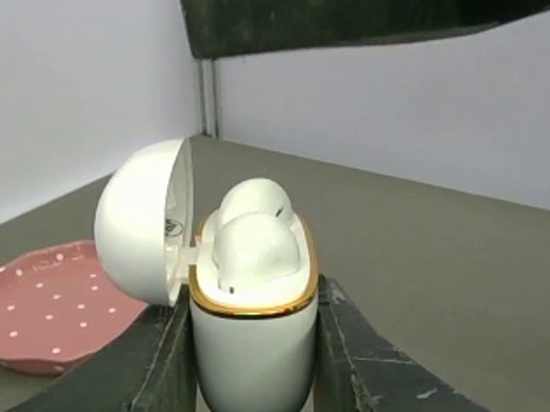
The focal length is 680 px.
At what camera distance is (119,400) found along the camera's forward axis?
8.3 cm

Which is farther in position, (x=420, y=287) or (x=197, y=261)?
(x=420, y=287)

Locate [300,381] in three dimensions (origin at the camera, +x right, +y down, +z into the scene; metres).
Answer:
(0.004, 0.031, 0.118)

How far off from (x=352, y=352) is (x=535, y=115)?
0.786m

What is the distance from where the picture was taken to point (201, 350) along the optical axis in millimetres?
117

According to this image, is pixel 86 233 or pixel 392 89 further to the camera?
pixel 392 89

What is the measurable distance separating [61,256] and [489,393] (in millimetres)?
420

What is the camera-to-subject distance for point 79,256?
68.0cm

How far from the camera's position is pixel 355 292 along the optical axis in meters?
0.637

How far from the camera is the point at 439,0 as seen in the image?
13.9 cm

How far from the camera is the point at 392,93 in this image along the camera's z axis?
909 millimetres

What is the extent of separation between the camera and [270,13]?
0.125 meters

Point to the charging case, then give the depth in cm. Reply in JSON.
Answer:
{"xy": [254, 355], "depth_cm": 11.2}

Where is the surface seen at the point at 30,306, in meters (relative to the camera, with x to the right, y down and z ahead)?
(-0.222, 0.091, 0.607)

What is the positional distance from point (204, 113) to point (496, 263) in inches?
22.40

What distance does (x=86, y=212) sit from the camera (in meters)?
0.806

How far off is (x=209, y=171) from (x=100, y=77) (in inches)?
7.59
